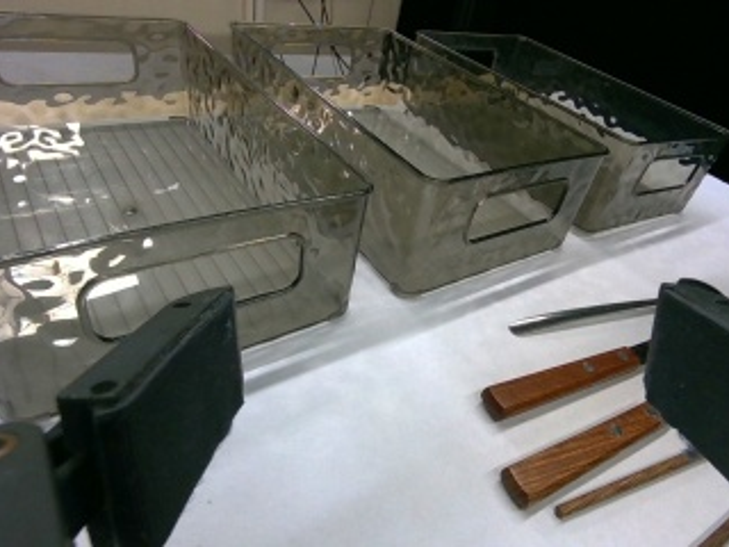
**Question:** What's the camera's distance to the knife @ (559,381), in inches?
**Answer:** I'd estimate 9.1 inches.

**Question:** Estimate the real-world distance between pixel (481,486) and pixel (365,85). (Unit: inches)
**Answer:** Around 15.8 inches.

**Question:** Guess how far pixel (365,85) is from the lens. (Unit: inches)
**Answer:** 19.1 inches or so.

